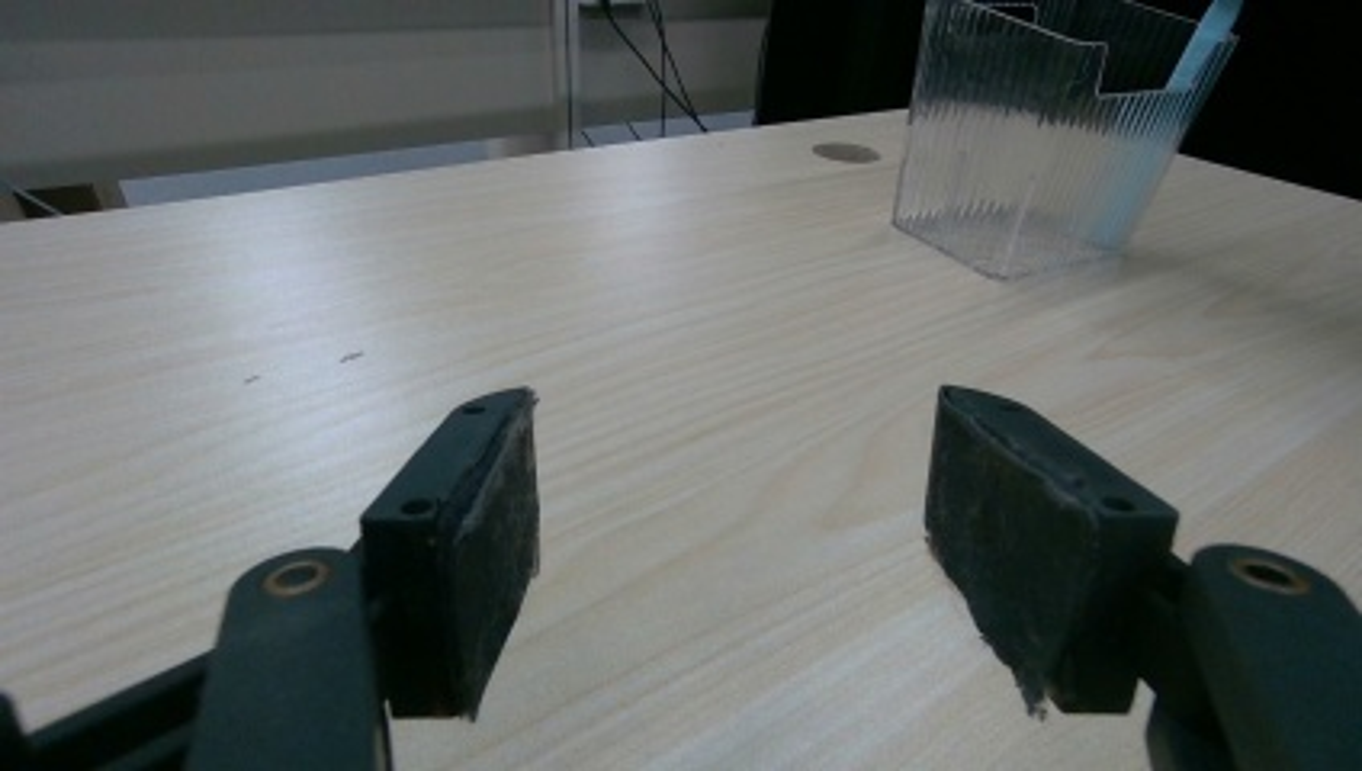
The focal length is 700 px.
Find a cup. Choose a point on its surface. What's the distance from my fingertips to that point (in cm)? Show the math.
Where the fingertips would meet: pixel (740, 431), depth ≈ 11.4 cm
Cup: pixel (1061, 88), depth ≈ 28.3 cm
Forward = object depth − fingertip depth = 28.3 − 11.4 = 16.9 cm
Right of the fingertips ≈ 14.6 cm
Down from the fingertips ≈ -12.9 cm
Distance = √(forward² + right² + down²) = √(16.9² + 14.6² + (-12.9)²) = 25.8 cm
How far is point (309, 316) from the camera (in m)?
0.275
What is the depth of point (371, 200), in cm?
37.7
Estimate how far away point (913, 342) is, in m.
0.287
